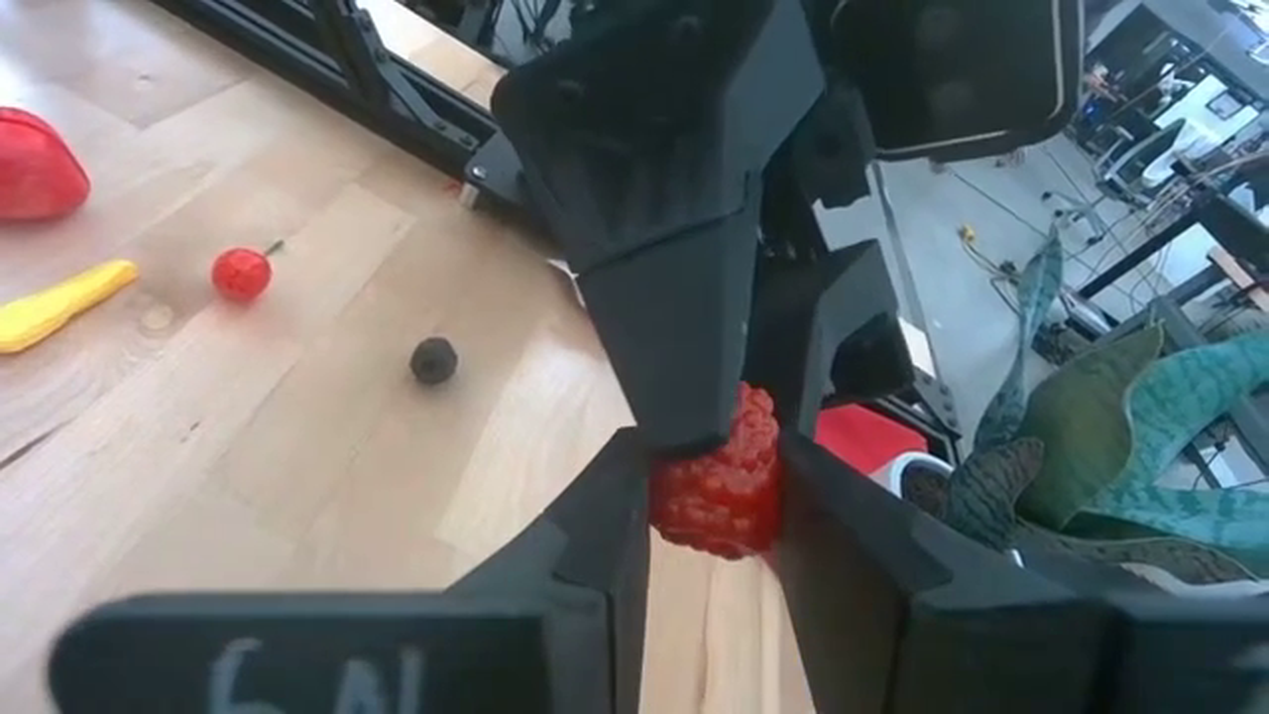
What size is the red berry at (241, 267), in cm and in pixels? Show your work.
Physical size ≈ 2.4 cm
Edges: (241, 248), (241, 300)
Apparent size = 300 - 248 = 52 px
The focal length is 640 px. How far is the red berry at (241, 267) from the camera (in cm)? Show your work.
Distance = focal length · physical size / apparent size = 640 · 2.4 / 52 = 29.5 cm
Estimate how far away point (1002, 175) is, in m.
4.750
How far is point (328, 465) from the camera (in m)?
0.281
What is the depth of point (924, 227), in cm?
349.1
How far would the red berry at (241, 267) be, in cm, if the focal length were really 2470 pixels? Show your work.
Distance = focal length · physical size / apparent size = 2470 · 2.4 / 52 = 114.0 cm
